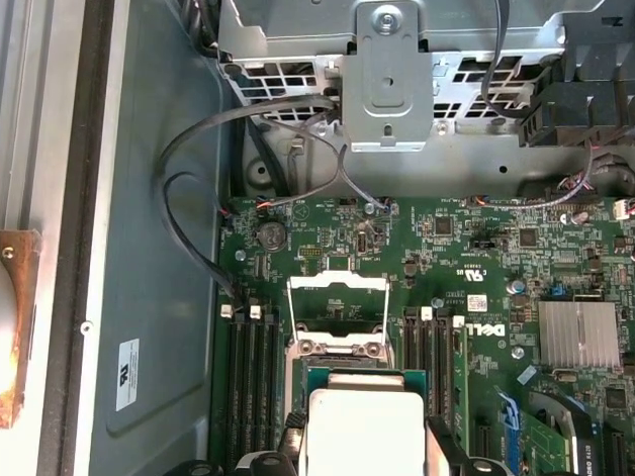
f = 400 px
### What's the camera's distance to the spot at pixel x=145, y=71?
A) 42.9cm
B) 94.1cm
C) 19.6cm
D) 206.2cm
C) 19.6cm

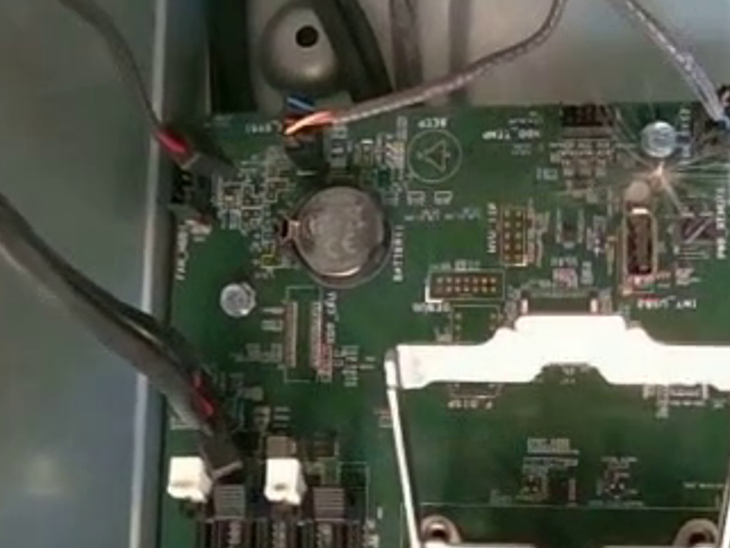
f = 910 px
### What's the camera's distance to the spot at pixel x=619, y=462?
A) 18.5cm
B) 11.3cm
A) 18.5cm

